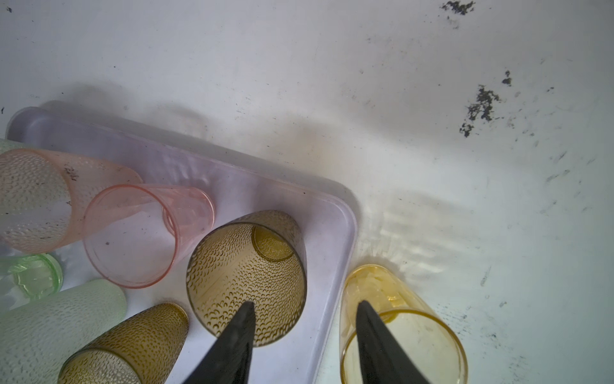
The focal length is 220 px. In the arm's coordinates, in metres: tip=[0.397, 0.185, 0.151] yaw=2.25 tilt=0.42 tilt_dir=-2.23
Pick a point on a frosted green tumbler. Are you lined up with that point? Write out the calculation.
Frosted green tumbler: pixel (90, 311)
Going straight down, the gripper lands at: (316, 231)
Error right in the image ≈ -0.220 m
Error up in the image ≈ -0.068 m
Image right, in the arm's axes = (cos(yaw), sin(yaw)) = (cos(2.25), sin(2.25)) = (-0.628, 0.778)
Image up, in the arm's axes = (-sin(yaw), cos(yaw)) = (-0.778, -0.628)
Move = error right × image right + error up × image up = -0.220 × (-0.628, 0.778) + (-0.068) × (-0.778, -0.628) = (0.191, -0.128) m
Target = tip + move = (0.397, 0.185) + (0.191, -0.128) = (0.588, 0.057) m
Length of the move = √(0.191² + (-0.128)²) = 0.230 m
Lined up (within 0.02 m)? 0.230 ≥ 0.02, so no
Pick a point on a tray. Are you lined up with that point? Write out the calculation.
Tray: pixel (241, 191)
Going straight down, the gripper lands at: (316, 231)
Error right in the image ≈ -0.078 m
Error up in the image ≈ 0.040 m
Image right, in the arm's axes = (cos(yaw), sin(yaw)) = (cos(2.25), sin(2.25)) = (-0.628, 0.778)
Image up, in the arm's axes = (-sin(yaw), cos(yaw)) = (-0.778, -0.628)
Move = error right × image right + error up × image up = -0.078 × (-0.628, 0.778) + 0.040 × (-0.778, -0.628) = (0.018, -0.086) m
Target = tip + move = (0.397, 0.185) + (0.018, -0.086) = (0.415, 0.099) m
Length of the move = √(0.018² + (-0.086)²) = 0.088 m
Lined up (within 0.02 m)? 0.088 ≥ 0.02, so no
